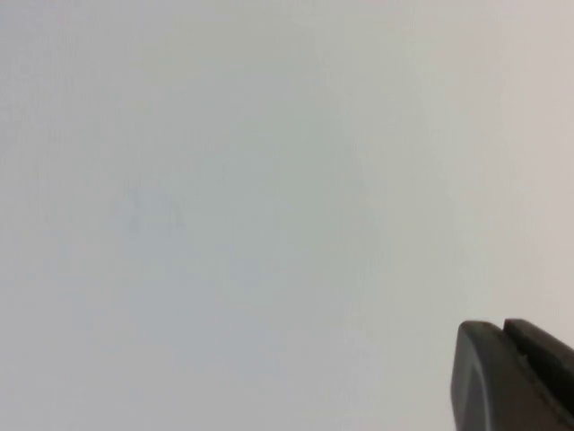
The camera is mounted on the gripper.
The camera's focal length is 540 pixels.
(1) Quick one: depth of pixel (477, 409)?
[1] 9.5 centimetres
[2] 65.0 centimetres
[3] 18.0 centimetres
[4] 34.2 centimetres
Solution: 1
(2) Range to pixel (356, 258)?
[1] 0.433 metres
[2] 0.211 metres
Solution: 1
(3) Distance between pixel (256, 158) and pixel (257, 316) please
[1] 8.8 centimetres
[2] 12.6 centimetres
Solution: 2
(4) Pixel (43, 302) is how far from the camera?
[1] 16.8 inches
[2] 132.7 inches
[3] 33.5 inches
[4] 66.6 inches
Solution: 1
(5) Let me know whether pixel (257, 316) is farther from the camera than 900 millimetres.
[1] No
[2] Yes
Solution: 1
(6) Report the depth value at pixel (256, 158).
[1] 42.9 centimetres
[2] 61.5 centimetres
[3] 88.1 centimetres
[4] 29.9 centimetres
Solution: 1
